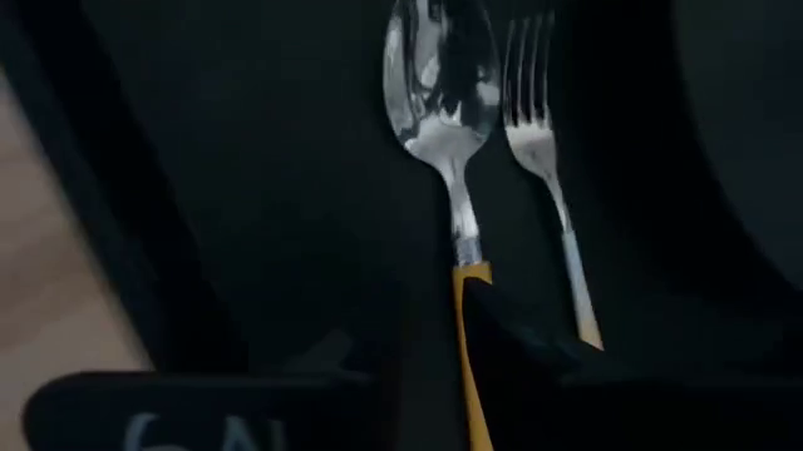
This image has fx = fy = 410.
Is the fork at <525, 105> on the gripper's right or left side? Right, as far as I can tell.
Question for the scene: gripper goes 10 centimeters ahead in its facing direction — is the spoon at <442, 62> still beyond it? nope
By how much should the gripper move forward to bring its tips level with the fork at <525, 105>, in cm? The fork at <525, 105> is 7.9 centimeters ahead.
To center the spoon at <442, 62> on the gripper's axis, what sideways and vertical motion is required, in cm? The gripper should go 0.4 centimeters right and 6.3 centimeters up.
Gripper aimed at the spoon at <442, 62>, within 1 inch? nope
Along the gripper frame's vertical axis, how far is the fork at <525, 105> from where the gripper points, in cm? In the gripper frame, the vertical correction needed to align with the fork at <525, 105> is 4.6 centimeters up.
